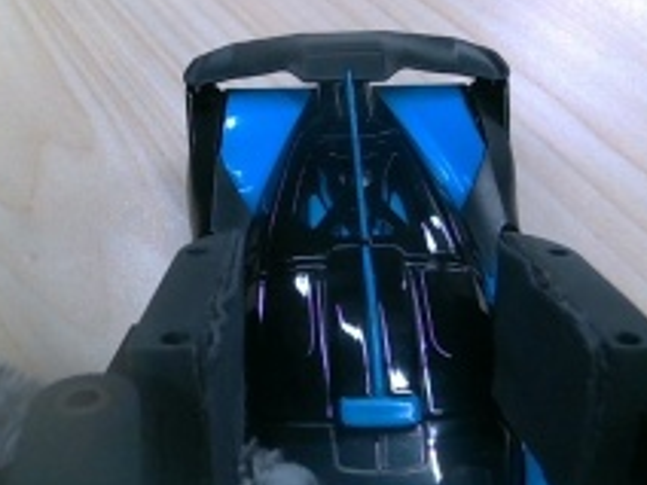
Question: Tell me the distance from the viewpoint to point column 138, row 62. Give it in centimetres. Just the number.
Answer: 19

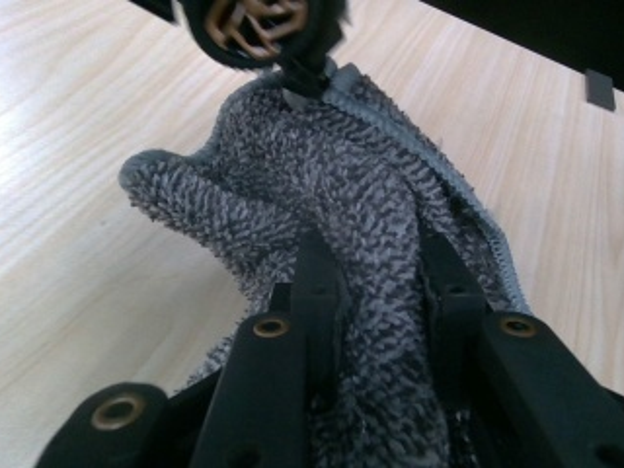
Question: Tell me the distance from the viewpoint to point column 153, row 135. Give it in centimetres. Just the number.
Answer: 20

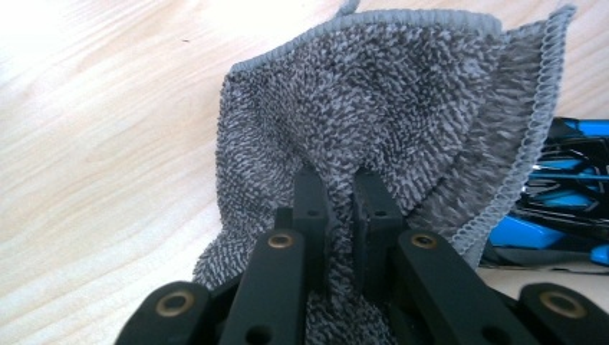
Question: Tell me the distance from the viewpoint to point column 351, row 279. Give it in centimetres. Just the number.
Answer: 9

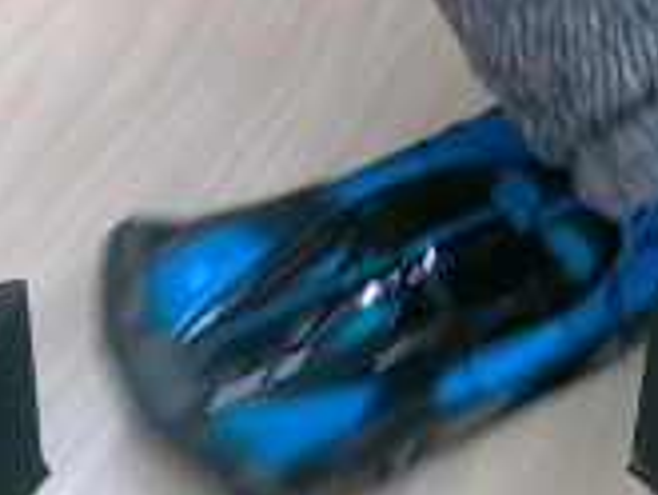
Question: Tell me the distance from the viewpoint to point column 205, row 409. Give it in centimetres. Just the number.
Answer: 16

